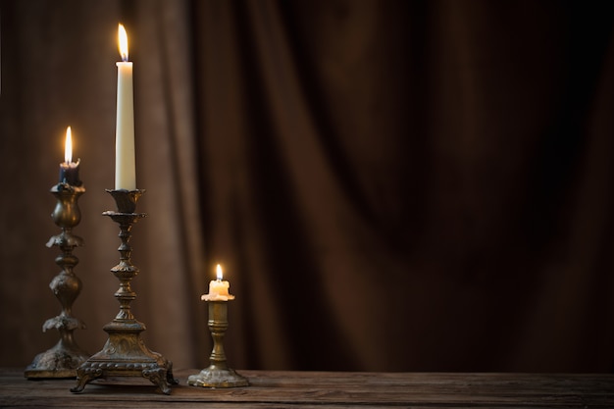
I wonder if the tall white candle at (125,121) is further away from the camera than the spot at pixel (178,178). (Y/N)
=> N
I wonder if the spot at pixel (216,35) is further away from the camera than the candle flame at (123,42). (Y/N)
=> Y
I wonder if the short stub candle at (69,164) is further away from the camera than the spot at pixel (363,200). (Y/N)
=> N
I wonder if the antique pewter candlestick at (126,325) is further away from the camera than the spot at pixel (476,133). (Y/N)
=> N
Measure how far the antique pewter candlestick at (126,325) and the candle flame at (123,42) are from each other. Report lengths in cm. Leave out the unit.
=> 33.0
